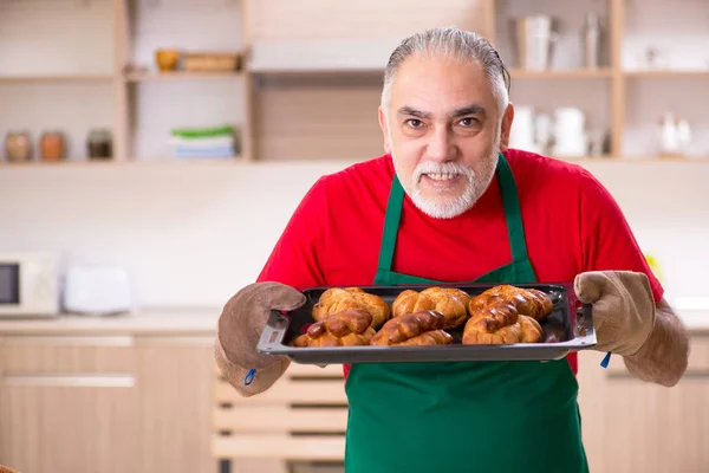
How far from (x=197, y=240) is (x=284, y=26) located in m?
1.07

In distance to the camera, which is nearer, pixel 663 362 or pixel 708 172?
pixel 663 362

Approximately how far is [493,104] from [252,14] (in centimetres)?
255

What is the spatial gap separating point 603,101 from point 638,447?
4.83ft

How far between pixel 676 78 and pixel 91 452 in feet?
9.58

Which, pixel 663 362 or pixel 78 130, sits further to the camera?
pixel 78 130

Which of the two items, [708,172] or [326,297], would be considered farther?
[708,172]

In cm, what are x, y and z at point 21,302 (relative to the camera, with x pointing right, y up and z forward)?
(-137, -27, 396)

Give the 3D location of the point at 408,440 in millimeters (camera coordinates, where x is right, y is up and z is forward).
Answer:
(92, -347, 1638)

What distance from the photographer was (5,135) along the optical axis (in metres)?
4.31

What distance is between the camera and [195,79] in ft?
13.1

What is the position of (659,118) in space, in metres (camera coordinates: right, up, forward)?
(1.33, 0.51, 4.20)

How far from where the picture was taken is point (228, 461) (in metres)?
3.46

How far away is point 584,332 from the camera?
1.32 meters

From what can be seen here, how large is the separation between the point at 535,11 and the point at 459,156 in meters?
2.79

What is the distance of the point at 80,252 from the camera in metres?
4.42

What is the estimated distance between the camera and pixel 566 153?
3961 millimetres

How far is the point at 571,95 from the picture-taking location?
164 inches

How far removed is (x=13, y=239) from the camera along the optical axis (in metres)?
4.45

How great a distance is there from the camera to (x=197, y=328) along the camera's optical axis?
3.76 metres

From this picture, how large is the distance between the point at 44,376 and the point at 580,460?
2.68 m
